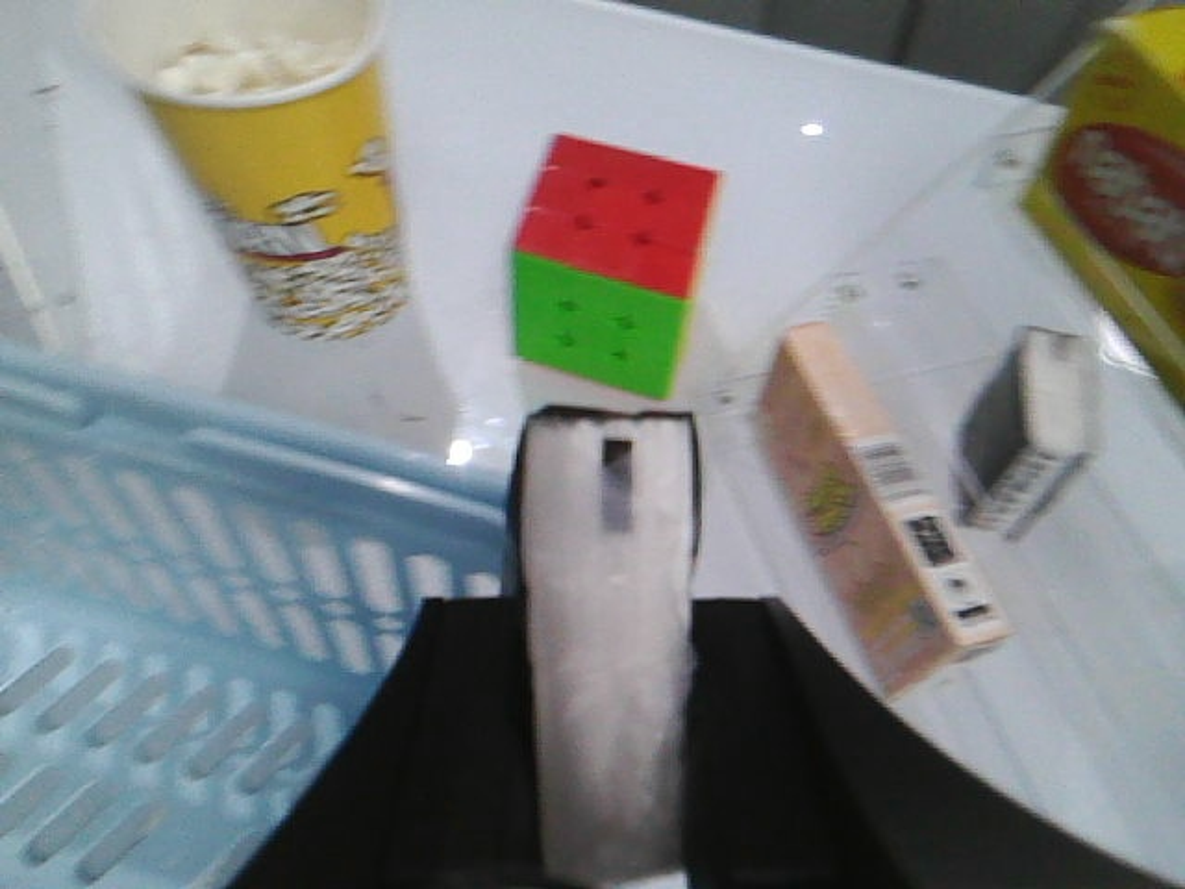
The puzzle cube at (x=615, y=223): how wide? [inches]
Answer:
3.4
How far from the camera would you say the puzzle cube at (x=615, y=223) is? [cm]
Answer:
43.7
